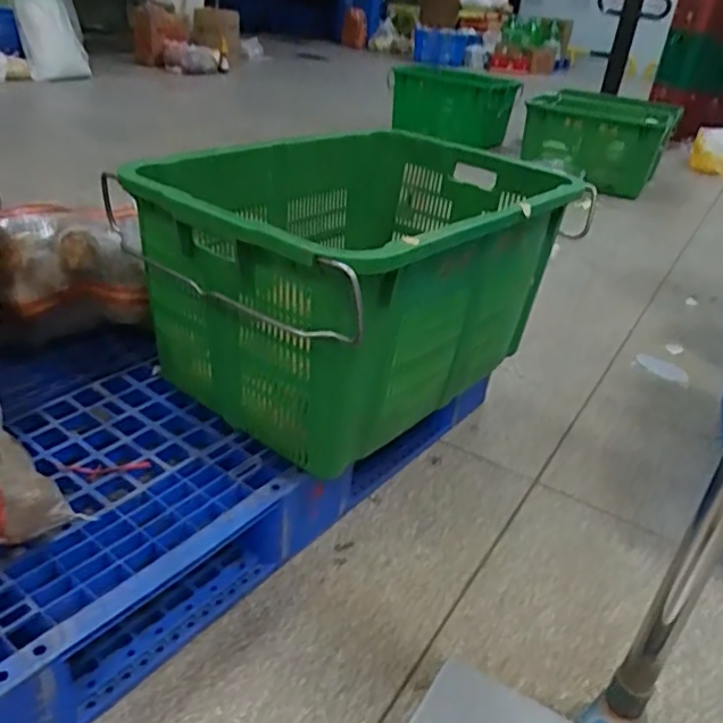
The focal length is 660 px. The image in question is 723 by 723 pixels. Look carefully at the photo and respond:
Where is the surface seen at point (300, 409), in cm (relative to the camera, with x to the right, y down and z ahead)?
(-8.2, 6.5, 88.9)

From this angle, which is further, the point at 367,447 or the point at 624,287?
the point at 624,287

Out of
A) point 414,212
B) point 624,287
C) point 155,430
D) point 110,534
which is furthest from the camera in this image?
point 624,287

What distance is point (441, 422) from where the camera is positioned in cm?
134.3

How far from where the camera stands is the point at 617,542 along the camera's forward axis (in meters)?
1.101

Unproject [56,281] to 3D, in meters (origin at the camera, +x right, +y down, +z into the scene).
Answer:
(-0.537, -0.141, 1.159)

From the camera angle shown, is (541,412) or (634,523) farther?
(541,412)

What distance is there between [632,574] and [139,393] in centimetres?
86.5

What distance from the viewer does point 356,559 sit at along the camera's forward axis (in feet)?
3.364

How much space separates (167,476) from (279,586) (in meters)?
0.229

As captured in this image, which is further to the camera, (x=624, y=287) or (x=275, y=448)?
(x=624, y=287)

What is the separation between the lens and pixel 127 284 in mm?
1184

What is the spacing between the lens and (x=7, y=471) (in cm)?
76.0

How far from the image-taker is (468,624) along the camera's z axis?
37.18 inches

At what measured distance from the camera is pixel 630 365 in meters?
1.663

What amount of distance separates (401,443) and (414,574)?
306mm

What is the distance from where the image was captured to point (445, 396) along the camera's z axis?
3.597ft

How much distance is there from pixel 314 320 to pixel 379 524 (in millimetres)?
434

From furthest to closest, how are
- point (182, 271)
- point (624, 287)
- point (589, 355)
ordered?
point (624, 287) → point (589, 355) → point (182, 271)

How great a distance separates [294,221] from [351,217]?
17.0 cm

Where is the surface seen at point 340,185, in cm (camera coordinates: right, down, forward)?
(-4.2, -35.2, 132.0)

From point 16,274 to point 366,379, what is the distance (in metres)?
0.668

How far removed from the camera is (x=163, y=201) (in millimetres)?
889
